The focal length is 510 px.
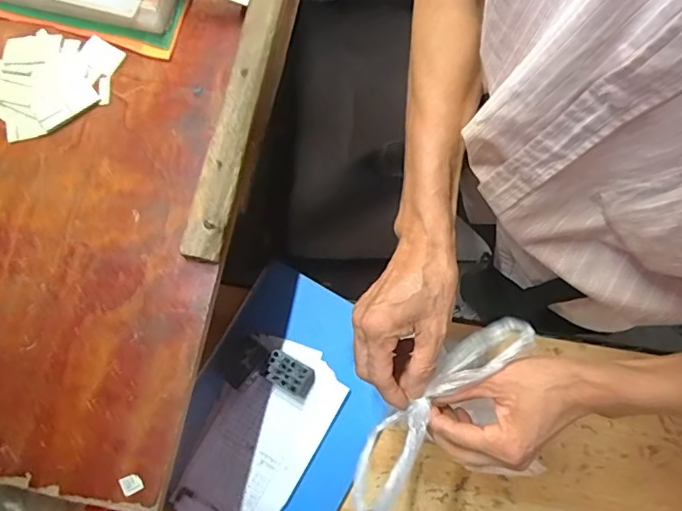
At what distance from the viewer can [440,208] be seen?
408 mm

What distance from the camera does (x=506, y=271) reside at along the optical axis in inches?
25.98

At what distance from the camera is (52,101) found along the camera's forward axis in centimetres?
50.0

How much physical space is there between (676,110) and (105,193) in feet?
1.48

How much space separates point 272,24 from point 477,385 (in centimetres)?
38.4

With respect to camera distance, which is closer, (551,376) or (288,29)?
(551,376)

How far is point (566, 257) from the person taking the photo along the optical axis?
406 millimetres

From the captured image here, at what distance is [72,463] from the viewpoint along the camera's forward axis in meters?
0.43

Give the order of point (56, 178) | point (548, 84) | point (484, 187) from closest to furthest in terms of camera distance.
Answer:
point (548, 84) < point (484, 187) < point (56, 178)

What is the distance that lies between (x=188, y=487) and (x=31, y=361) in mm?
253

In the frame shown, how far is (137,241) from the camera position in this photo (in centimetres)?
47.1

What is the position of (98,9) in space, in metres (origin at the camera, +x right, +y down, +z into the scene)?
(-0.239, -0.243, 0.509)

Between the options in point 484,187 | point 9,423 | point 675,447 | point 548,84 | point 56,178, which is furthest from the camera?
point 675,447

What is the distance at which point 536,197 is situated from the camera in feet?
1.17

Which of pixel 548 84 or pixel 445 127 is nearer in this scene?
pixel 548 84

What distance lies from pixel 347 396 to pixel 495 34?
1.432ft

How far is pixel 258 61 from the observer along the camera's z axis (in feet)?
1.59

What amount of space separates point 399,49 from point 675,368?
163.4 centimetres

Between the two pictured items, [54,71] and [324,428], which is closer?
[54,71]

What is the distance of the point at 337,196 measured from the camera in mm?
1428

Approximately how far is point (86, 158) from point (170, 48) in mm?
137

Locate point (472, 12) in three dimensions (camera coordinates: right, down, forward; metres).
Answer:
(0.102, -0.188, 0.389)

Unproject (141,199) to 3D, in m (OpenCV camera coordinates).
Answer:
(-0.184, -0.052, 0.477)
